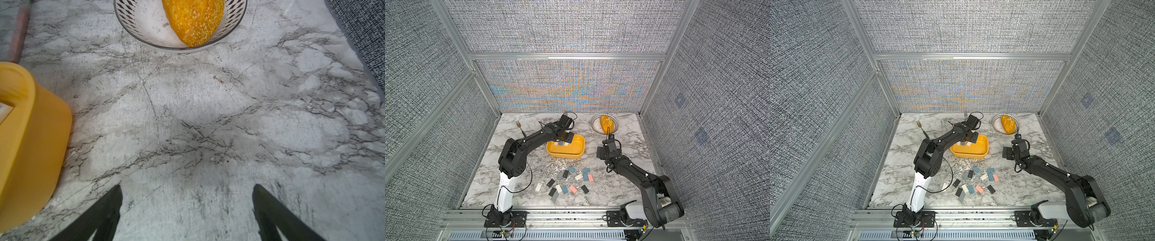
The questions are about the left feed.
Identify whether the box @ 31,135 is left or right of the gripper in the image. Left.
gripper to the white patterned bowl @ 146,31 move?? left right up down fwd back Approximately 7.3 cm left, 10.7 cm up and 20.3 cm forward.
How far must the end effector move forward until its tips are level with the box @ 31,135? About 4.1 cm.
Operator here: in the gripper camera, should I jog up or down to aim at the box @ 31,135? Needs to go up.
